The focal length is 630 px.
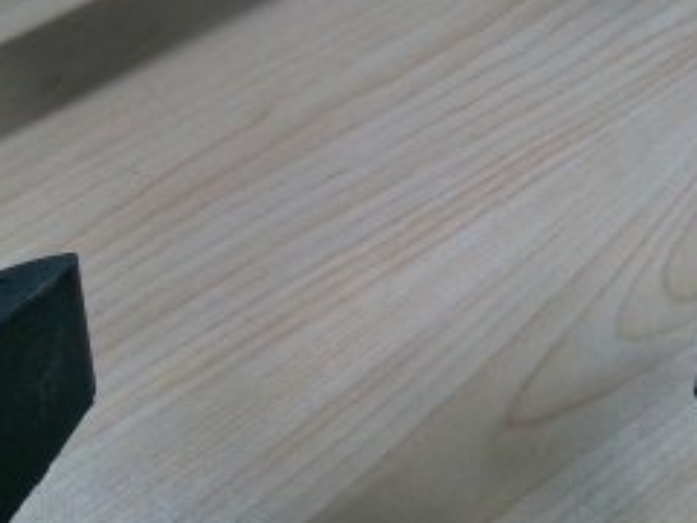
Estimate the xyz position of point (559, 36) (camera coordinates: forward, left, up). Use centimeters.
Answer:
(29.3, -9.8, 10.5)

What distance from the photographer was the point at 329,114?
284 mm

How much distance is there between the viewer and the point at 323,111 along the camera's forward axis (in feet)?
0.938

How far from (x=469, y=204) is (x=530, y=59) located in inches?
3.66

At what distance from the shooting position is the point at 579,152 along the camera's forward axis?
24.4cm

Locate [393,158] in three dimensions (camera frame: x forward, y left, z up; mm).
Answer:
(259, -18, 42)

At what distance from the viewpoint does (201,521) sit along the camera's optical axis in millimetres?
179

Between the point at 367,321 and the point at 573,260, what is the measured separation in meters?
0.072

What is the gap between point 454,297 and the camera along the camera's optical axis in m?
0.212

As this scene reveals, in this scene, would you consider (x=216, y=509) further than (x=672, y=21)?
No

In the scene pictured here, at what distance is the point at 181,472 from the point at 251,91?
0.188 meters

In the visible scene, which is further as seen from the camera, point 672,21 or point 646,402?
point 672,21

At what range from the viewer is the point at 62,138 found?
0.309m

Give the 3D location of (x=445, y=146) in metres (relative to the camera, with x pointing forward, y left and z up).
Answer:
(0.259, -0.040, 0.047)

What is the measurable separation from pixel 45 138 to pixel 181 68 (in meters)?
0.079

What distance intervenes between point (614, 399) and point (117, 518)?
0.147 metres

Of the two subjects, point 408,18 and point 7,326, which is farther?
point 408,18

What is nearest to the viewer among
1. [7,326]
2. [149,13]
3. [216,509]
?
[7,326]

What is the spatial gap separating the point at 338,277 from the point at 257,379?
0.046 metres

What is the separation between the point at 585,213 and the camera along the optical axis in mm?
225

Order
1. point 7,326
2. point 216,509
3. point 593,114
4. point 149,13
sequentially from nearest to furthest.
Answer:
1. point 7,326
2. point 216,509
3. point 593,114
4. point 149,13

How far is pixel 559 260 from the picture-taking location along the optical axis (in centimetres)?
21.5

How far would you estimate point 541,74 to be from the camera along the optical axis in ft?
0.911
